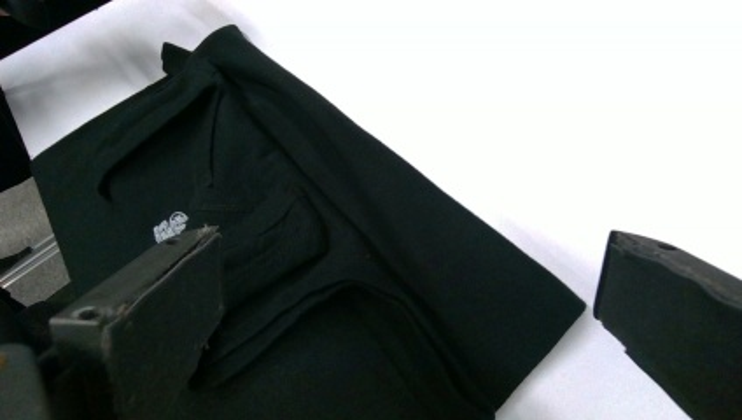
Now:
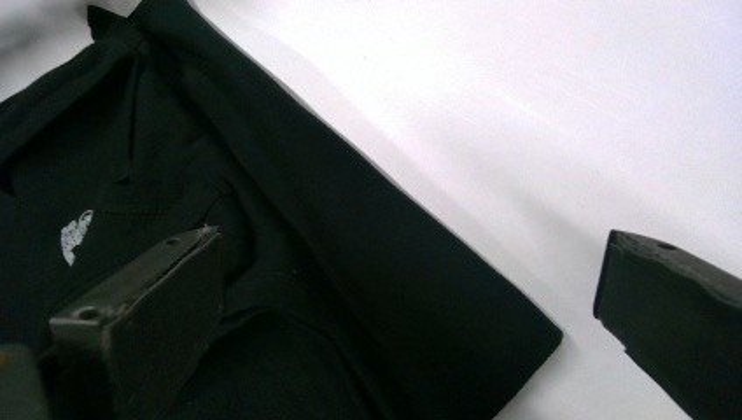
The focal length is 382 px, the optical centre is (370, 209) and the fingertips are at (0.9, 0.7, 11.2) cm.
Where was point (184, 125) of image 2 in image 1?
[260, 141]
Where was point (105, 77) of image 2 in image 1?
[192, 102]
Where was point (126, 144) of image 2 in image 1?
[208, 157]
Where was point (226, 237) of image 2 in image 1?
[307, 229]
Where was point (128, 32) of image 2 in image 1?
[205, 65]
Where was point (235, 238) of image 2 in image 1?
[314, 231]
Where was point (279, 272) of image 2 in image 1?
[356, 254]
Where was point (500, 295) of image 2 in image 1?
[532, 275]
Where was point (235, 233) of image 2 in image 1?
[314, 226]
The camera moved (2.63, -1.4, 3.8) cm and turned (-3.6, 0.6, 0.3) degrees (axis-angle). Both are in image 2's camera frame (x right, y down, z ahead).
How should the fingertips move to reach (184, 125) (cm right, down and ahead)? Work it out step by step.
Same point in image 1: (260, 141)
Lens distortion: small
With the camera's turn undone = (260, 141) rotated by (3.6, -0.6, -0.3) degrees = (254, 116)
Disparity in x = 254 − 184 = 70 px
Pixels from centre = 254 − 370 = -116 px
Depth = (focal length × move right − pixels from centre × move ahead) ÷ disparity = (382 × 2.63 − (-116) × 3.8) ÷ 70 = (1004.66 − (-440.8)) ÷ 70 = 1445.46 ÷ 70 = 20.6 cm
Right of the camera = (x − centre x) × depth ÷ focal length = (184 − 370) × 20.6 ÷ 382 = -10.0 cm
Down from the camera = (y − centre y) × depth ÷ focal length = (125 − 209) × 20.6 ÷ 382 = -4.5 cm
From the fingertips = (right, down, depth) − fingertips = (-10.0, -4.5, 20.6) − (0.9, 0.7, 11.2) = (-10.9, -5.2, 9.4) cm
Would the fingertips close on that exact spot? no
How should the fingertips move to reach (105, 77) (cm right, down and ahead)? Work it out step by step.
Same point in image 1: (192, 102)
Lens distortion: small
With the camera's turn undone = (192, 102) rotated by (3.6, -0.6, -0.3) degrees = (183, 76)
Disparity in x = 183 − 105 = 78 px
Pixels from centre = 183 − 370 = -187 px
Depth = (focal length × move right − pixels from centre × move ahead) ÷ disparity = (382 × 2.63 − (-187) × 3.8) ÷ 78 = (1004.66 − (-710.6)) ÷ 78 = 1715.26 ÷ 78 = 22.0 cm
Right of the camera ≈ -15.5 cm
Down from the camera ≈ -7.7 cm
From the fingertips = (right, down, depth) − fingertips = (-15.5, -7.7, 22.0) − (0.9, 0.7, 11.2) = (-16.4, -8.4, 10.8) cm
Would the fingertips close on that exact spot? no
